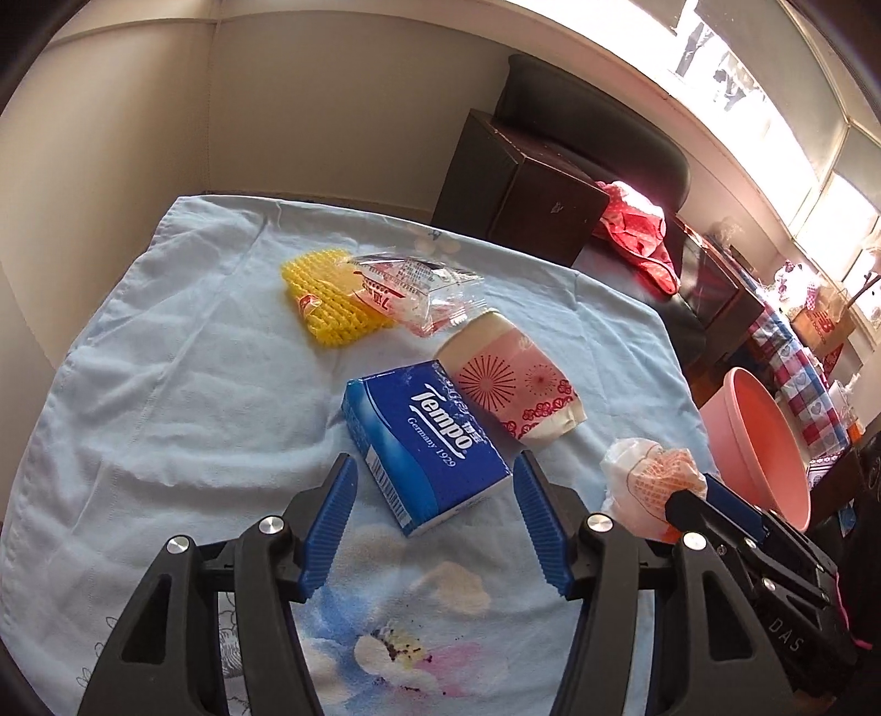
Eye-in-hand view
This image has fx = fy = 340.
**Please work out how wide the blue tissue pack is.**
approx. 5.5 centimetres

